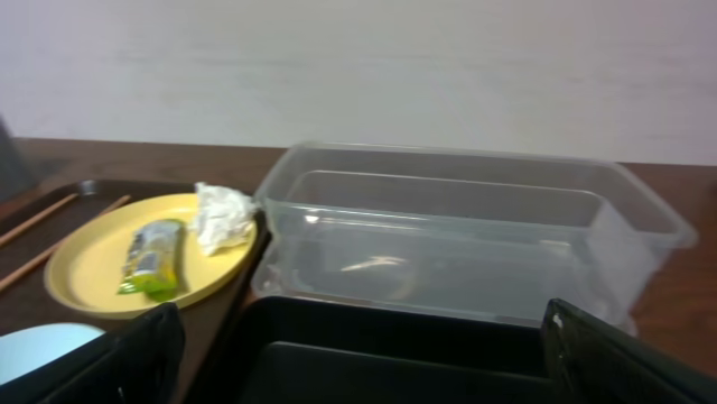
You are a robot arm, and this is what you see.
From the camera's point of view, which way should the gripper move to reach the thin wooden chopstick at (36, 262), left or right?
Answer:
left
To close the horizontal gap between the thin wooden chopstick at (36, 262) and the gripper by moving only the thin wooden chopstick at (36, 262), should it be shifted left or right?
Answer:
right
